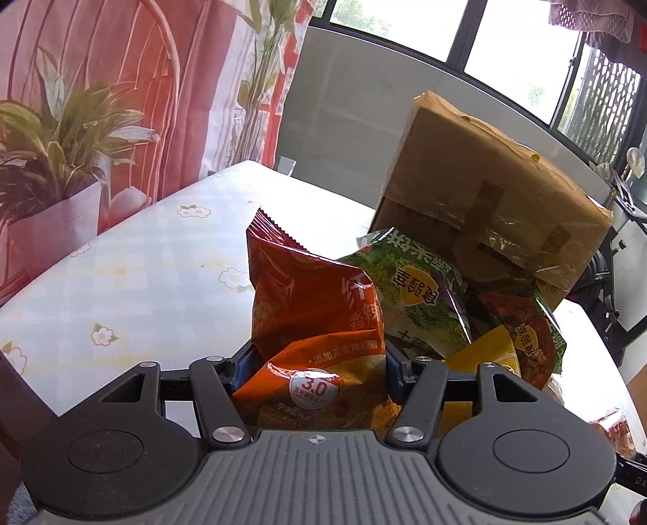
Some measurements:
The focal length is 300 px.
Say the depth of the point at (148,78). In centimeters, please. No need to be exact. 29 centimeters
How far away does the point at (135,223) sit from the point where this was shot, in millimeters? 323 millimeters
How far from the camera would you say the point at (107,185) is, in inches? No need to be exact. 12 inches
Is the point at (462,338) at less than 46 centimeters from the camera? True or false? true
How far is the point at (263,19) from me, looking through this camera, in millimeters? 456 millimeters
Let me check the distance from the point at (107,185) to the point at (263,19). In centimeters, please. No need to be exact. 44 centimeters
